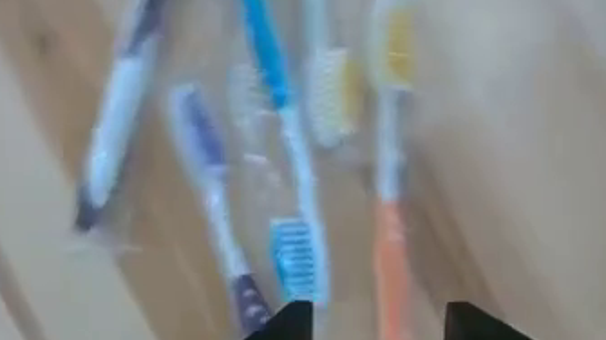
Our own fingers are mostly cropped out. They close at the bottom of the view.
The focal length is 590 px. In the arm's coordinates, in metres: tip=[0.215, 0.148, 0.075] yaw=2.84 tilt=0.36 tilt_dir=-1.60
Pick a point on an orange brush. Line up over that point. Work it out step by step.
Orange brush: at (388, 241)
Where the gripper would land: (382, 276)
Offset right in the image ~ 0.002 m
Offset up in the image ~ 0.012 m
Image right, in the arm's axes = (cos(yaw), sin(yaw)) = (cos(2.84), sin(2.84)) = (-0.955, 0.297)
Image up, in the arm's axes = (-sin(yaw), cos(yaw)) = (-0.297, -0.955)
Move = offset right * image right + offset up * image up = 0.002 * (-0.955, 0.297) + 0.012 * (-0.297, -0.955) = (-0.005, -0.011) m
Goal = tip + move = (0.215, 0.148) + (-0.005, -0.011) = (0.210, 0.137) m
Length of the move = sqrt((-0.005)**2 + (-0.011)**2) = 0.012 m
Lined up before the move (within 0.02 m)? 0.012 < 0.02, so yes
